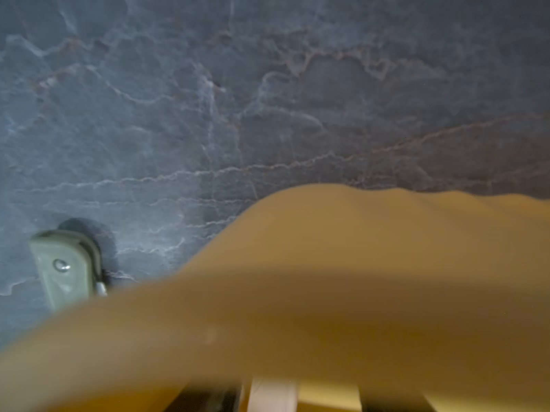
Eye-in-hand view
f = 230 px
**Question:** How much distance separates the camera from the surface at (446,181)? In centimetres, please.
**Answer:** 6.4 cm

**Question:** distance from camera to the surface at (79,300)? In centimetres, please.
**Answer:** 10.7 cm

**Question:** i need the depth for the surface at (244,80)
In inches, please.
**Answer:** 2.6 in

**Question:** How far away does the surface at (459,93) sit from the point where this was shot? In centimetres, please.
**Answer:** 5.7 cm

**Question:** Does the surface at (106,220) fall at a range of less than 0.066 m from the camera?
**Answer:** No

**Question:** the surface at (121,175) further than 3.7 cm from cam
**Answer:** Yes

